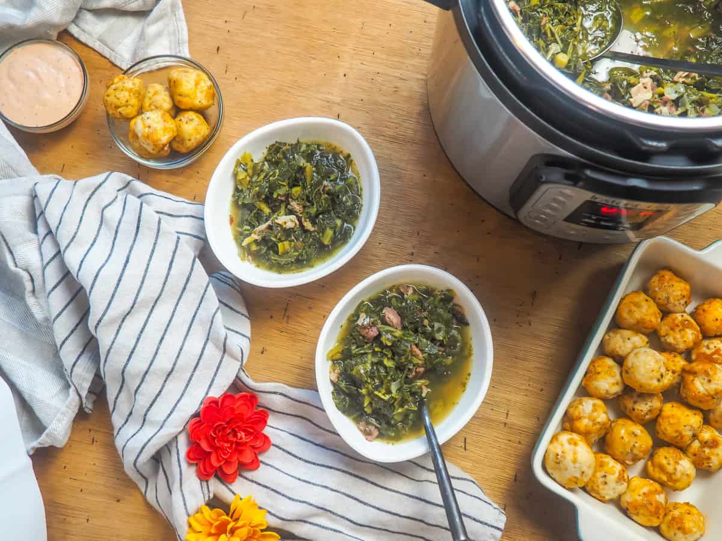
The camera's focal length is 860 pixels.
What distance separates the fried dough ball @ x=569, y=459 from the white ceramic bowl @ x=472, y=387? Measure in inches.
3.8 inches
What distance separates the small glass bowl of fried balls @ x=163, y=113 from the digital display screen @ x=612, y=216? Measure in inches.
14.9 inches
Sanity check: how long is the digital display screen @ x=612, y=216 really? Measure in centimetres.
7.4 centimetres
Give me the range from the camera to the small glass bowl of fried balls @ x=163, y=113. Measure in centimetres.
73.2 centimetres
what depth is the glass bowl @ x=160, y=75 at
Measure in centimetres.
77.0 centimetres
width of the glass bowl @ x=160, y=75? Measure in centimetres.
10.0 centimetres
